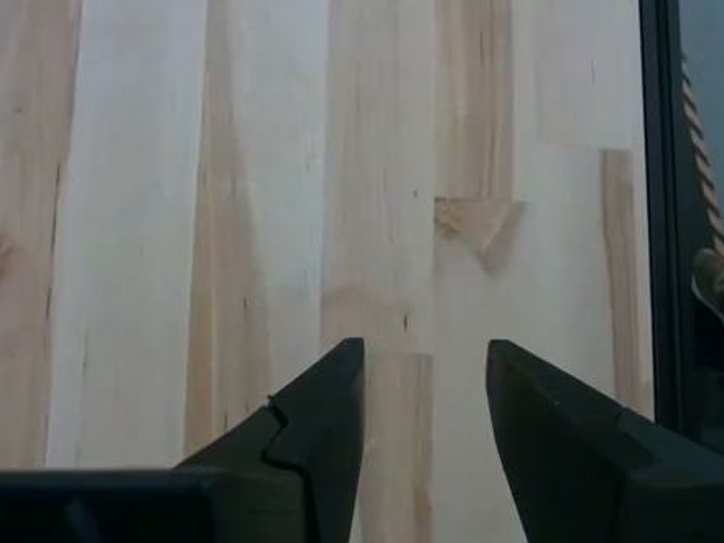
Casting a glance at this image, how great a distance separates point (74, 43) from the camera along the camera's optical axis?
189 millimetres

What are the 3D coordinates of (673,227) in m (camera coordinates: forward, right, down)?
(0.221, 0.132, -0.019)

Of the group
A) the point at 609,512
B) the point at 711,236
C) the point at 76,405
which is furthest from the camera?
the point at 711,236

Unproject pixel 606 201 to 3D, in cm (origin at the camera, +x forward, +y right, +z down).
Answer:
(21.8, 10.2, -2.9)

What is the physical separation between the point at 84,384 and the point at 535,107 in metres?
0.198

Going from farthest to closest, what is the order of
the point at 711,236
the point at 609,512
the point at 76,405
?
the point at 711,236
the point at 76,405
the point at 609,512

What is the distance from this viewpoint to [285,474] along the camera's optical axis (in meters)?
0.056

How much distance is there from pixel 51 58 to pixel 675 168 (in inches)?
9.69

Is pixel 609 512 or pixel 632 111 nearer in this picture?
pixel 609 512

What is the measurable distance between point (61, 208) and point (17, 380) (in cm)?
5.8

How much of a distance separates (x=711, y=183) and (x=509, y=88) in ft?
3.379

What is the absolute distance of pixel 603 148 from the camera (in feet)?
0.722

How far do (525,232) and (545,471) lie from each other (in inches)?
5.75

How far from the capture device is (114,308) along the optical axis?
18.3cm

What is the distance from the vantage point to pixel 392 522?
7.59 inches

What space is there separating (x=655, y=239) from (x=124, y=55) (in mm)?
219

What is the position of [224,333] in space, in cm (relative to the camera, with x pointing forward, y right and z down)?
(18.8, -4.8, 2.2)

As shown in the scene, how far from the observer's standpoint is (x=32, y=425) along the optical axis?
0.577ft

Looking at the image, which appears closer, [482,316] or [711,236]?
[482,316]

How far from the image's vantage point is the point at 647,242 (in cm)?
21.9

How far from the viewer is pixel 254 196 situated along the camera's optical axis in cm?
19.4

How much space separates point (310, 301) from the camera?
19.4cm

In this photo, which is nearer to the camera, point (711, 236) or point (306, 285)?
point (306, 285)
